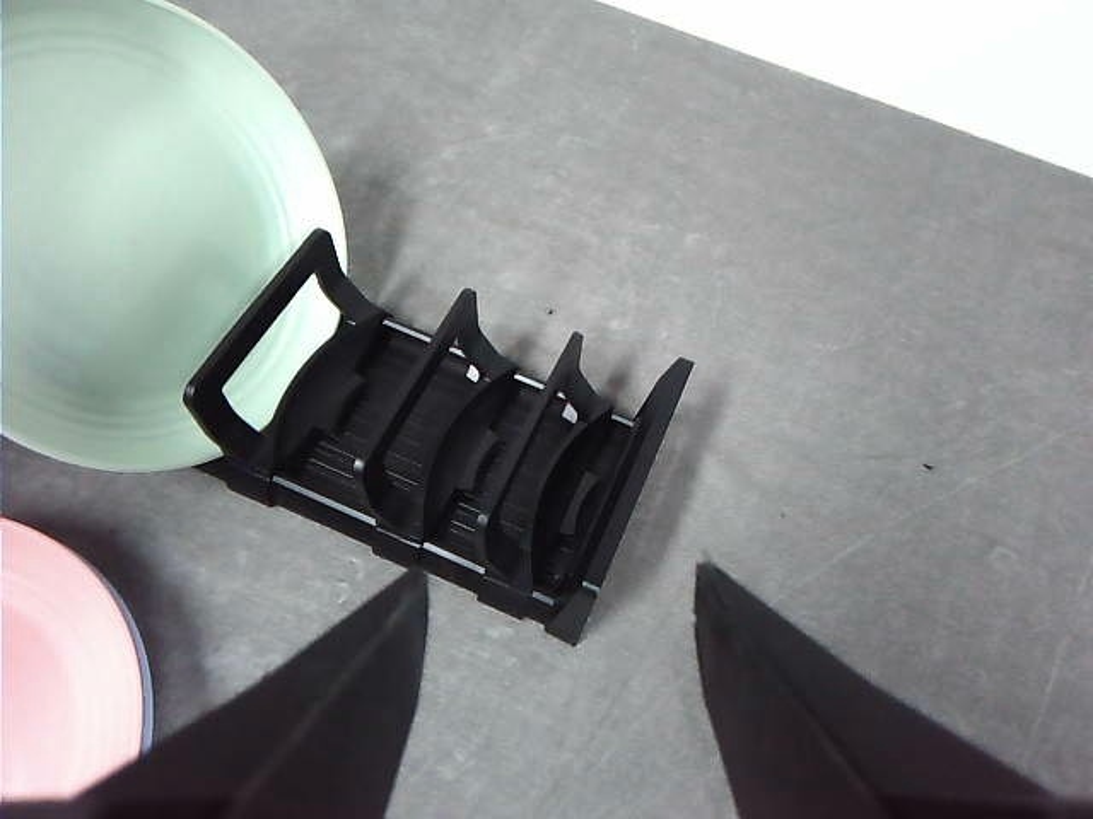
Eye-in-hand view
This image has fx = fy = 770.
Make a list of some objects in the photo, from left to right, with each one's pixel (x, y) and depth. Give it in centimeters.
1. pink plate: [74, 669], 31.8 cm
2. light green plate: [156, 176], 35.1 cm
3. black dish rack: [434, 453], 36.1 cm

